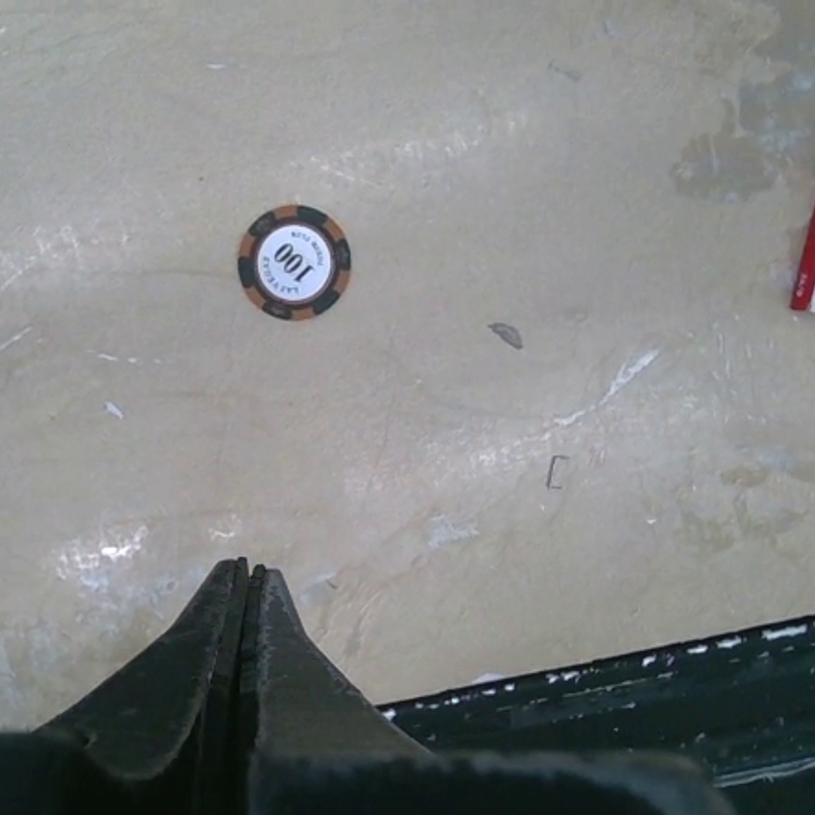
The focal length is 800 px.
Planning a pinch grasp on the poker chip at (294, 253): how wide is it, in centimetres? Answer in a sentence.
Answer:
To grasp the poker chip at (294, 253), the gripper must open about 4.0 cm.
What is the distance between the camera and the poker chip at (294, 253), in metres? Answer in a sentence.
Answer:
Along the camera's viewing axis, the poker chip at (294, 253) is 0.279 m out.
